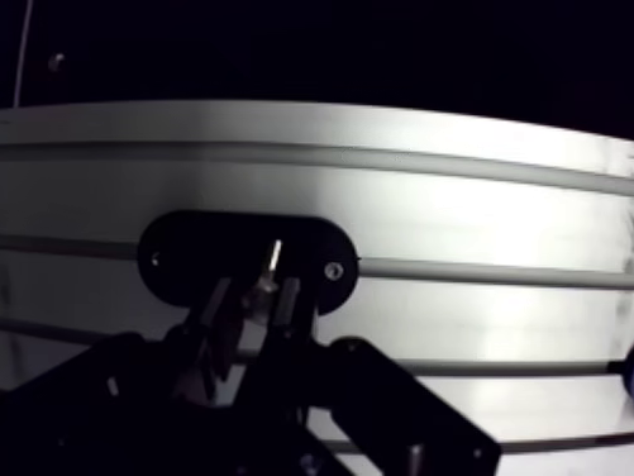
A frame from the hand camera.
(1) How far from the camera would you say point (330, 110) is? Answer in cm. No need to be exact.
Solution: 21
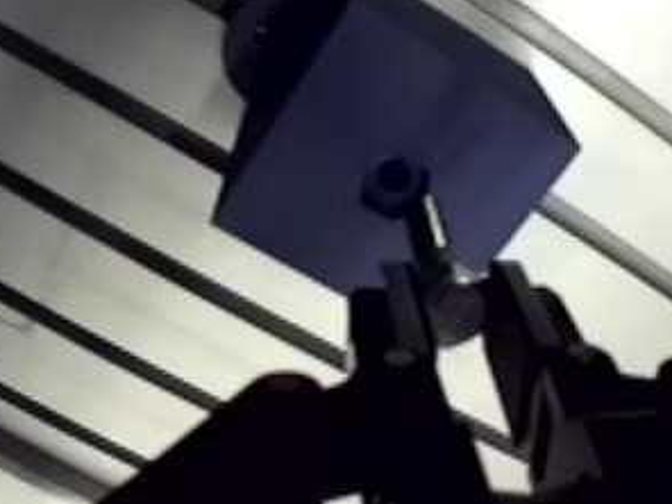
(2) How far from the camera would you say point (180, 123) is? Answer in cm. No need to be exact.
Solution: 31
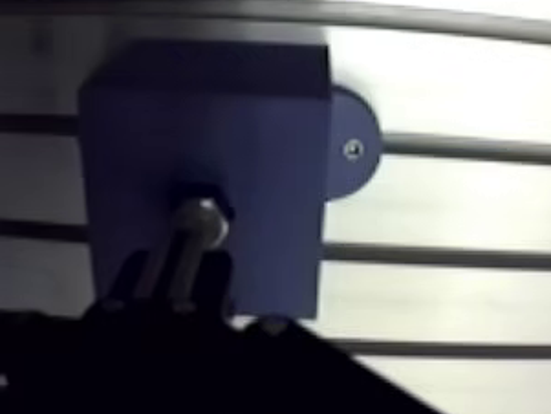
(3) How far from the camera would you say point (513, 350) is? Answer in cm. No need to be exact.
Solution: 32
